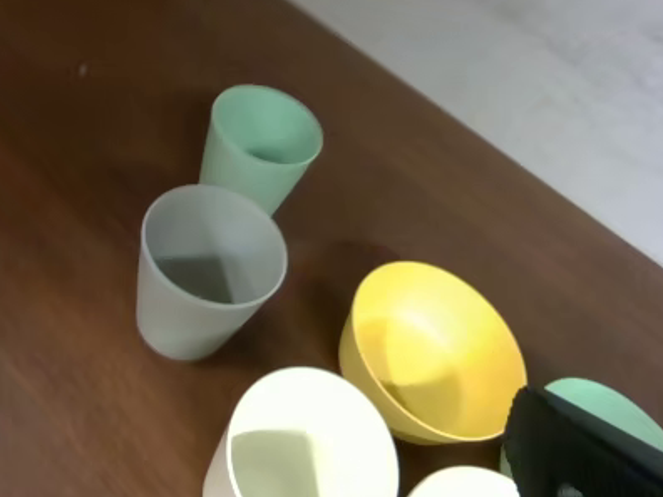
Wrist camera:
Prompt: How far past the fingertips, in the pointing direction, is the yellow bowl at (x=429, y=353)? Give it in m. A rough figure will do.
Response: 0.23

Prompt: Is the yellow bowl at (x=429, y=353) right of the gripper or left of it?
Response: right

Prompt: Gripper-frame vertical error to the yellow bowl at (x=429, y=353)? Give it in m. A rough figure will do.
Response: down: 0.18

